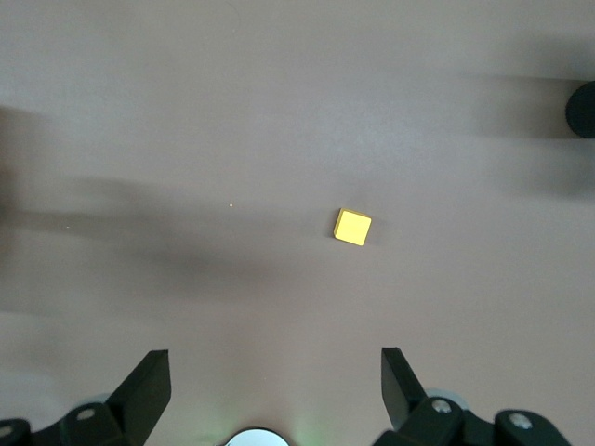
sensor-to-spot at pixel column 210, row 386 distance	72.0cm
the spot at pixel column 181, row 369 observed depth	71.6cm
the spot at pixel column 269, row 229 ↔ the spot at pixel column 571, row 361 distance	62.9cm
